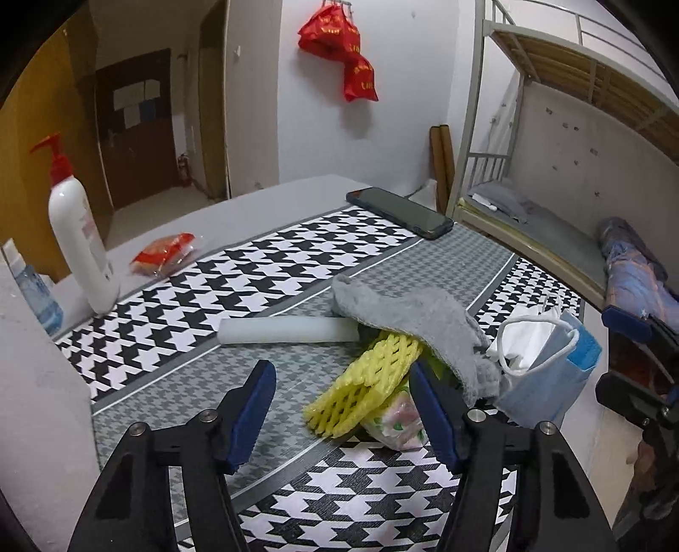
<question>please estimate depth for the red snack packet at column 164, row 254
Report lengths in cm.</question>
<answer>23.6 centimeters</answer>
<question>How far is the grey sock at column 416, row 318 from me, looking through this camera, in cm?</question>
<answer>14.2 centimeters</answer>
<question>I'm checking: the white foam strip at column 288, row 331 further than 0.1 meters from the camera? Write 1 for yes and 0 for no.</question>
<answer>1</answer>
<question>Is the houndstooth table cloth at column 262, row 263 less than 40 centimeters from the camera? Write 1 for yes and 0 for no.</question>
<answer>1</answer>
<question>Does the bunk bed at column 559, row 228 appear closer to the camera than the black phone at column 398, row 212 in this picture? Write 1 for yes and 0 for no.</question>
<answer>0</answer>
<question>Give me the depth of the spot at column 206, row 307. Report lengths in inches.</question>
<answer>8.4 inches</answer>
